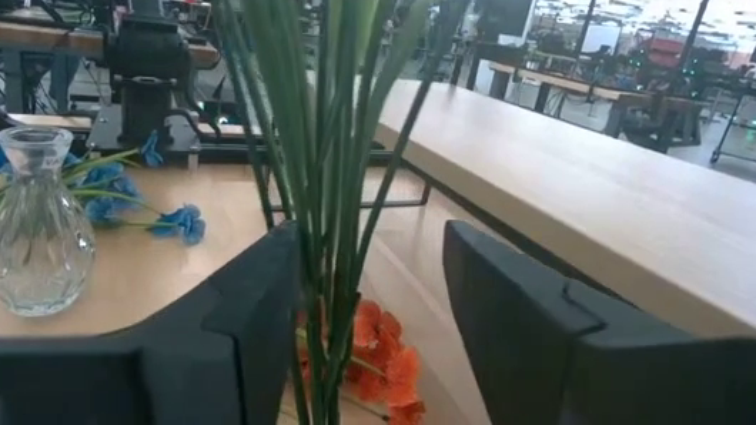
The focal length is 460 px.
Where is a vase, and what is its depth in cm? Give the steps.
Pixel: (37, 241)
Edges: (37, 127), (37, 315)
Apparent size = 315 - 127 = 188 px
Real size ≈ 11.5 cm
Depth = focal length · real size / apparent size = 460 · 11.5 / 188 = 28.1 cm
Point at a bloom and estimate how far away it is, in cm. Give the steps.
Pixel: (183, 223)
Edges: (160, 215), (204, 228)
Apparent size = √((204 - 160)² + (228 - 215)²) = 46 px
Real size ≈ 4.2 cm
Depth = focal length · real size / apparent size = 460 · 4.2 / 46 = 42.0 cm
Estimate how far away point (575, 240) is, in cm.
15.3
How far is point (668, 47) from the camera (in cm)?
327.1
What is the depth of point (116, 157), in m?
0.421
